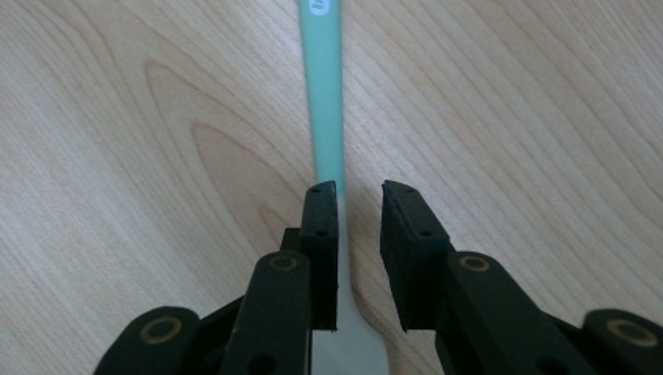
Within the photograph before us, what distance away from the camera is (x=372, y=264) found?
0.128 meters

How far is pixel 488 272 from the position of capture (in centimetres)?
6.6

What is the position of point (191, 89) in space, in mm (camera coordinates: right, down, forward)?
(-52, -36, 125)

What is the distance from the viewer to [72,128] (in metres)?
0.125

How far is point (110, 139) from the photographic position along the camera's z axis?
12.5cm

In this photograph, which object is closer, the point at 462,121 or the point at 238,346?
the point at 238,346

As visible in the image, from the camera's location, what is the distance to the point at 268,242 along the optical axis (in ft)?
0.416

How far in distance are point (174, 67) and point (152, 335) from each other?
10.2 cm

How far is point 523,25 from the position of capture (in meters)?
0.127

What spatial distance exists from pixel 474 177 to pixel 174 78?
11.8 centimetres

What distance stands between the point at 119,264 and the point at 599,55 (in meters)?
0.196

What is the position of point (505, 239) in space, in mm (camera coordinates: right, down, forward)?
(66, 20, 128)

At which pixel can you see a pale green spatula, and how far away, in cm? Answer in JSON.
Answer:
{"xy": [327, 100], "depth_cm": 12.3}

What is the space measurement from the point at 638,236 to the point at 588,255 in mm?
20

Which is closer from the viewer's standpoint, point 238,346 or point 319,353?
point 238,346

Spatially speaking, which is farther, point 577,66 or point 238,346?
point 577,66

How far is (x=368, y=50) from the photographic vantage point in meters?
0.127

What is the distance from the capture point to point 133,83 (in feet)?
0.410
